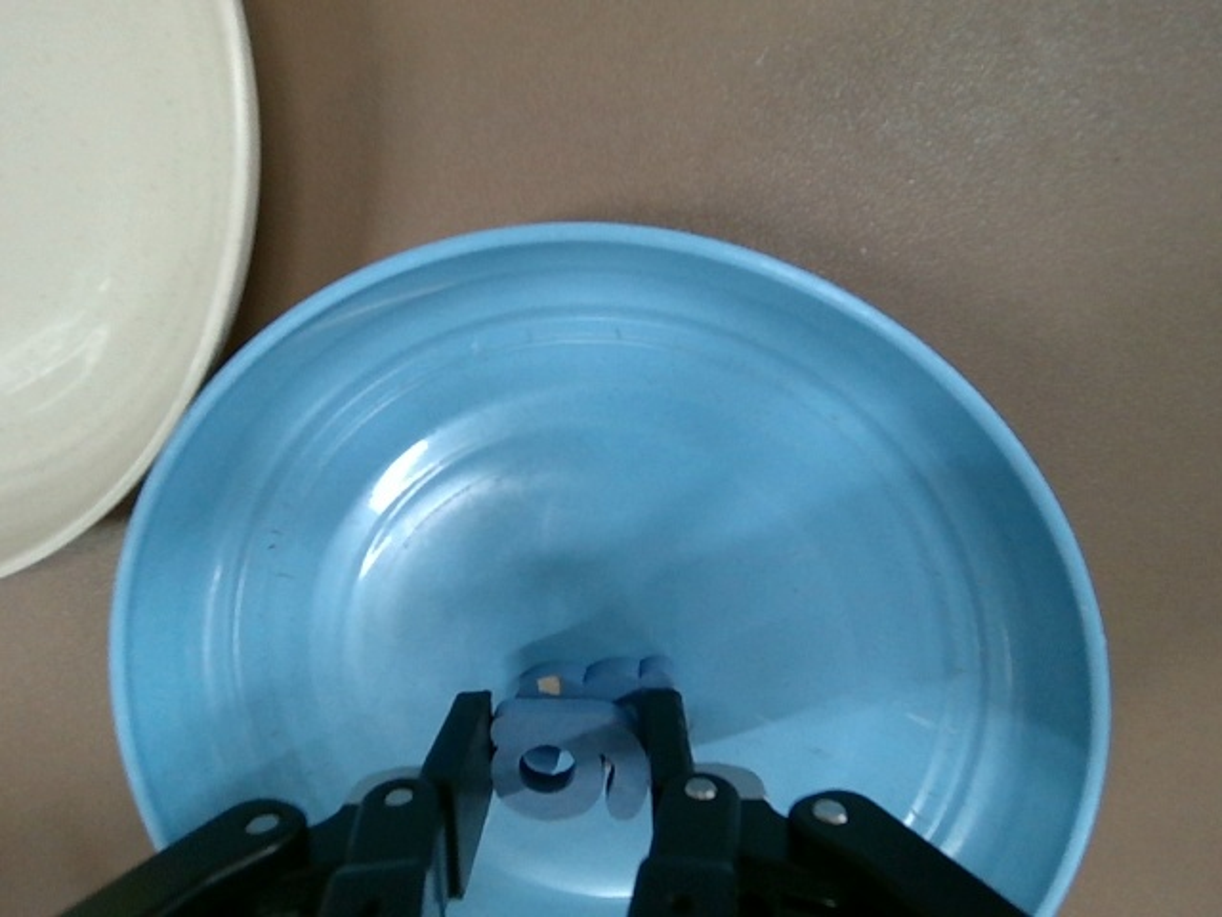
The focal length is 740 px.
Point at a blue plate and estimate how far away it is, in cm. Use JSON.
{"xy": [524, 447], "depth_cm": 16.0}
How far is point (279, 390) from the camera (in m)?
0.146
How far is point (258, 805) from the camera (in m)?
0.110
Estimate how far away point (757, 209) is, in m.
0.149
